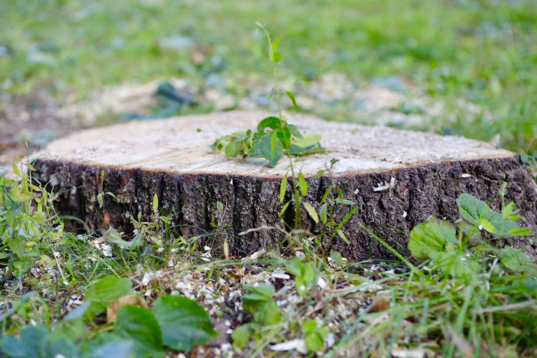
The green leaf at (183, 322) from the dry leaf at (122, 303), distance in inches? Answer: 2.4
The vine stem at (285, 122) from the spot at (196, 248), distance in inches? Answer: 6.6
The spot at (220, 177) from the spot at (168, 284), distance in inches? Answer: 5.1
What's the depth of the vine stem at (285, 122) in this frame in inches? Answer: 30.0
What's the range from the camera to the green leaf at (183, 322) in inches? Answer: 25.6
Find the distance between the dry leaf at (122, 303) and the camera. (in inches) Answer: 26.0
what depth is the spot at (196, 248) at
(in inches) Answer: 30.7
